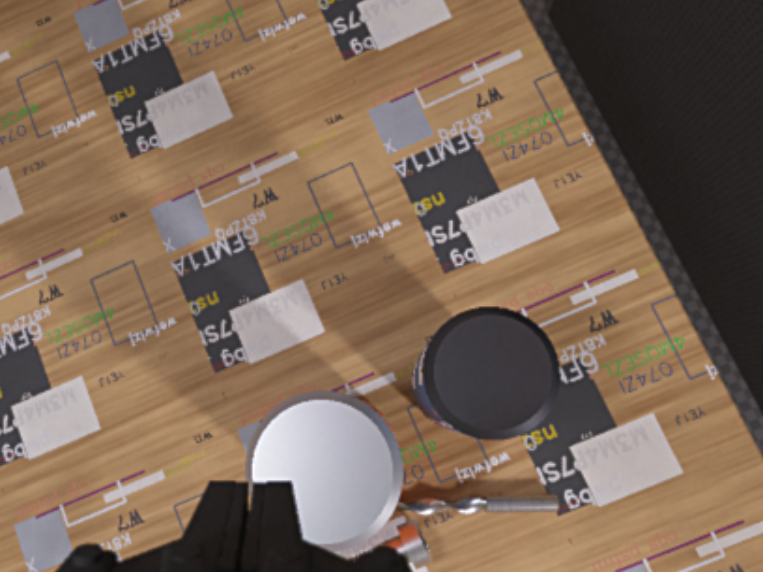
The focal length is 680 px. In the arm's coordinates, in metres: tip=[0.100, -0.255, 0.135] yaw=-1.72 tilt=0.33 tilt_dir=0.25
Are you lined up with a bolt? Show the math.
Bolt: at (408, 544)
Where the gripper would land: (317, 469)
Error right in the picture: about 0.040 m
Error up in the picture: about -0.047 m
Picture right, in the arm's axes = (cos(yaw), sin(yaw)) = (cos(-1.72), sin(-1.72)) = (-0.149, -0.989)
Picture up, in the arm's axes = (-sin(yaw), cos(yaw)) = (0.989, -0.149)
Move = error right * picture right + error up * picture up = 0.040 * (-0.149, -0.989) + (-0.047) * (0.989, -0.149) = (-0.052, -0.033) m
Target = tip + move = (0.100, -0.255) + (-0.052, -0.033) = (0.048, -0.288) m
Distance to move = sqrt((-0.052)^2 + (-0.033)^2) = 0.062 m
Lined up (within 0.02 m)? 0.062 >= 0.02, so no
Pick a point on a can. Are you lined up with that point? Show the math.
Can: at (330, 464)
Where the gripper would land: (317, 469)
Error right in the picture: about 0.006 m
Error up in the picture: about 0.003 m
Picture right, in the arm's axes = (cos(yaw), sin(yaw)) = (cos(-1.72), sin(-1.72)) = (-0.149, -0.989)
Picture up, in the arm's axes = (-sin(yaw), cos(yaw)) = (0.989, -0.149)
Move = error right * picture right + error up * picture up = 0.006 * (-0.149, -0.989) + 0.003 * (0.989, -0.149) = (0.002, -0.006) m
Target = tip + move = (0.100, -0.255) + (0.002, -0.006) = (0.102, -0.261) m
Distance to move = sqrt(0.002^2 + (-0.006)^2) = 0.006 m
Lined up (within 0.02 m)? 0.006 < 0.02, so yes
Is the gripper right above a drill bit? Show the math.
Drill bit: at (485, 505)
Where the gripper would land: (317, 469)
Error right in the picture: about 0.083 m
Error up in the picture: about -0.028 m
Picture right, in the arm's axes = (cos(yaw), sin(yaw)) = (cos(-1.72), sin(-1.72)) = (-0.149, -0.989)
Picture up, in the arm's axes = (-sin(yaw), cos(yaw)) = (0.989, -0.149)
Move = error right * picture right + error up * picture up = 0.083 * (-0.149, -0.989) + (-0.028) * (0.989, -0.149) = (-0.040, -0.078) m
Target = tip + move = (0.100, -0.255) + (-0.040, -0.078) = (0.060, -0.333) m
Distance to move = sqrt((-0.040)^2 + (-0.078)^2) = 0.088 m
Lined up (within 0.02 m)? 0.088 >= 0.02, so no
